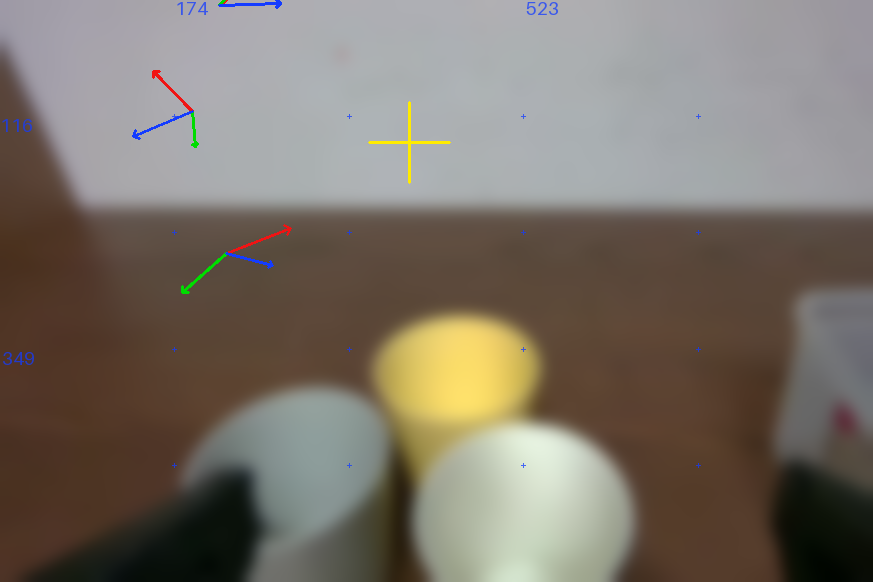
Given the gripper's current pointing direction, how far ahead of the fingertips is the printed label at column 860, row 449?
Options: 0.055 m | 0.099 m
0.099 m
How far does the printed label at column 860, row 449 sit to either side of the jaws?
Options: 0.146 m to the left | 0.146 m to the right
0.146 m to the right
